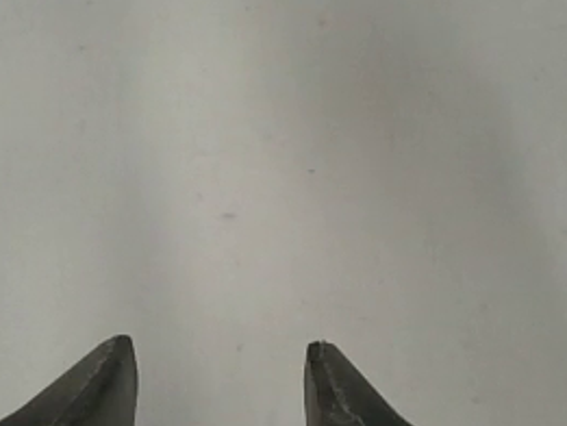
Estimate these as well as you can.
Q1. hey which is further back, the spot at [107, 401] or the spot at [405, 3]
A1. the spot at [405, 3]

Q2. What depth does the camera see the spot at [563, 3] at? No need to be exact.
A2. 45 cm

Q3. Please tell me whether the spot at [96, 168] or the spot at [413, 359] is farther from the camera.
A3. the spot at [96, 168]

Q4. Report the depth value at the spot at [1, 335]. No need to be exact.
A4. 37 cm

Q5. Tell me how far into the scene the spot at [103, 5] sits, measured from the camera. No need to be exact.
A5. 48 cm

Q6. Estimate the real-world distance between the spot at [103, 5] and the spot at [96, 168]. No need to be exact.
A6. 11 cm

